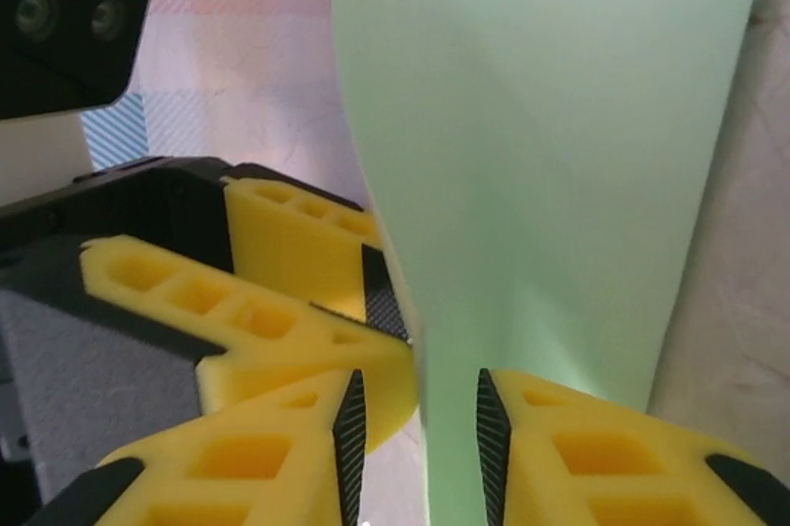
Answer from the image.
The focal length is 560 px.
(1) aim check on the pale green paper sheet located at (537, 56), tolerance 2.2 centimeters
(yes/no)
Solution: no
(2) Teleop check — nudging the hand 2 centimeters forward, would it still be short of the pale green paper sheet located at (537, 56)? (yes/no)
Solution: yes
